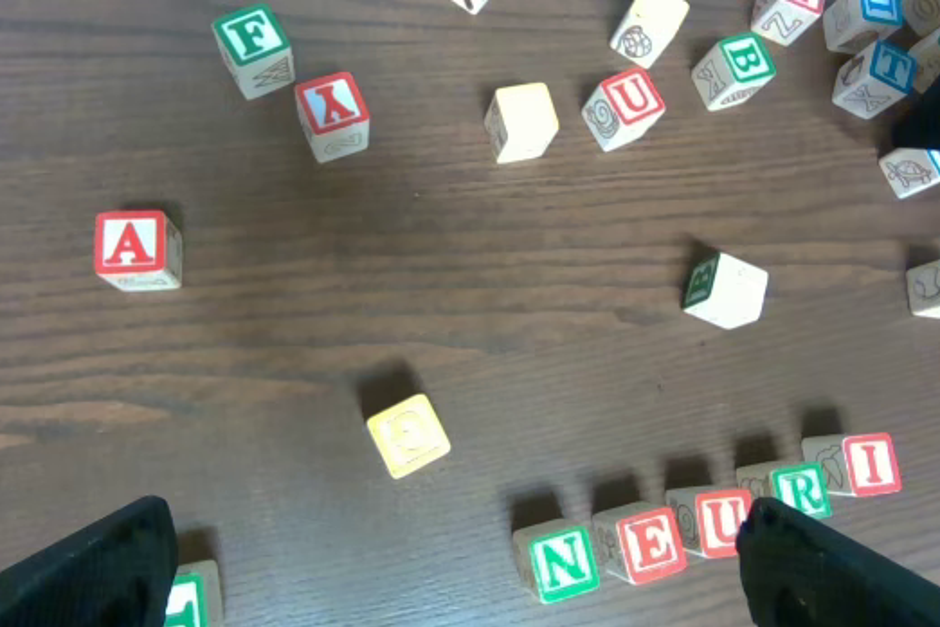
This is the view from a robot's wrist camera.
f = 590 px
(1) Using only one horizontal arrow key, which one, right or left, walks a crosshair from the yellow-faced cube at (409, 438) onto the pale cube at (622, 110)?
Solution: right
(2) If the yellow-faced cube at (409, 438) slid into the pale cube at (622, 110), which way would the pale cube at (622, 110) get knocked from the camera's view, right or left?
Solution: right
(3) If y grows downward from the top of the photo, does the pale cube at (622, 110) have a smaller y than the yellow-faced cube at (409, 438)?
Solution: yes
